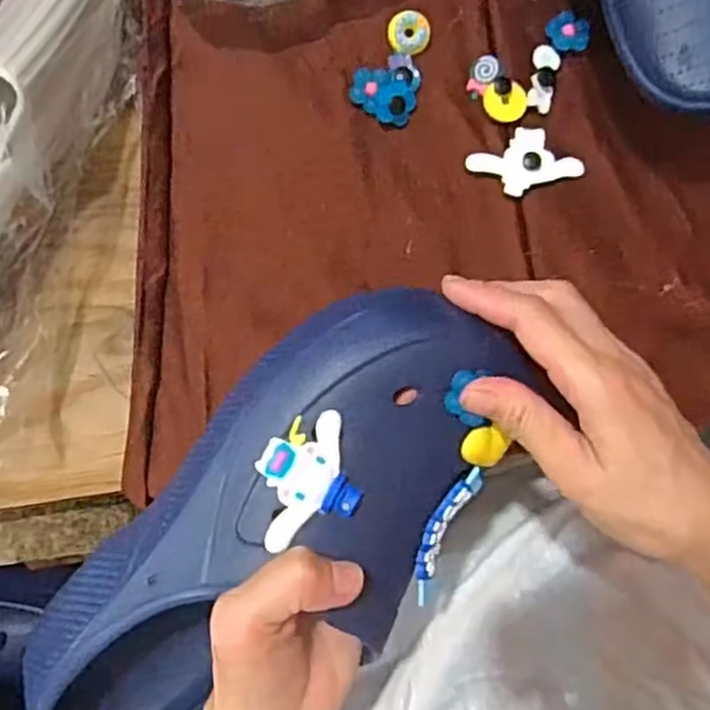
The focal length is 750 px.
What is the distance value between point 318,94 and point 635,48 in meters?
0.173

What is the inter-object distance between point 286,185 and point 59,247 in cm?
13.2

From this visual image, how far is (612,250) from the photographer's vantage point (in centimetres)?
42.0

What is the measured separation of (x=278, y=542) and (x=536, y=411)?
11.7cm

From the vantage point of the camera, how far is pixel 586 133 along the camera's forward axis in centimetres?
42.8

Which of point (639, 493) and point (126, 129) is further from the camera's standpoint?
point (126, 129)

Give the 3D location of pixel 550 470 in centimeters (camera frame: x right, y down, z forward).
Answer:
(8.0, 4.7, 31.0)

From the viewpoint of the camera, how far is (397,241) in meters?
0.422

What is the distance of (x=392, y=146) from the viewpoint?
0.425 metres

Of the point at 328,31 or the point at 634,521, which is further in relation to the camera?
the point at 328,31

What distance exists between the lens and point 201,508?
1.040 ft

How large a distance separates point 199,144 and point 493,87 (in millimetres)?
171

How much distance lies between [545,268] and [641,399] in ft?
0.462

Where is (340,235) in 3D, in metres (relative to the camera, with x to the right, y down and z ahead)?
(-0.008, -0.068, 0.422)

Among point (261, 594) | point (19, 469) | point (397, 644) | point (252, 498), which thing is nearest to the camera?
point (261, 594)

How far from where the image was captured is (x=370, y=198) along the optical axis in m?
0.424

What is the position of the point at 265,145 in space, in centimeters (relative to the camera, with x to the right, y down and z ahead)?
(-5.1, -12.1, 42.8)

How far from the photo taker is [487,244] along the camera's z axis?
42.2cm

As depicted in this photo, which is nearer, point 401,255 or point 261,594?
point 261,594

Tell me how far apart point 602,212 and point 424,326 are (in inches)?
6.16

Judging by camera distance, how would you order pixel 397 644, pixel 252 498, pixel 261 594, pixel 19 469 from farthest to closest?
pixel 397 644 → pixel 19 469 → pixel 252 498 → pixel 261 594

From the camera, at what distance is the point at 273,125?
429 mm

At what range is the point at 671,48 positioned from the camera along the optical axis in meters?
0.376
